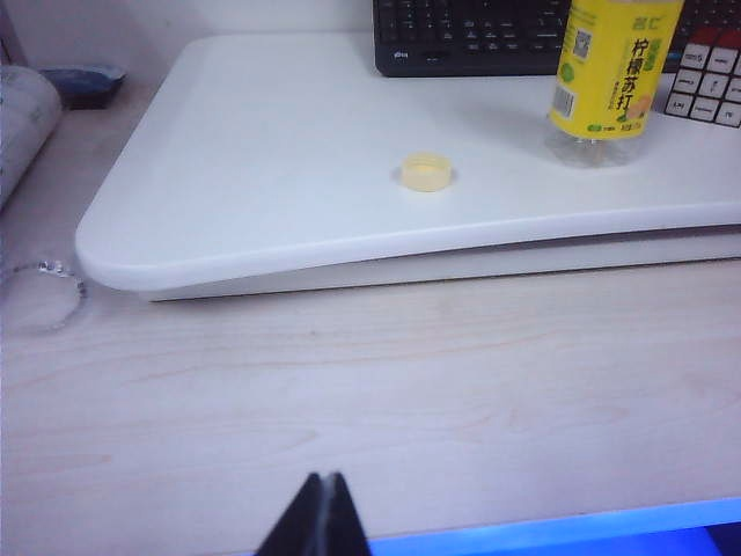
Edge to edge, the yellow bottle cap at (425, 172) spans 3 cm.
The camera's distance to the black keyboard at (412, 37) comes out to 54 cm.
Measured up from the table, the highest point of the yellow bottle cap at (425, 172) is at 7 cm.
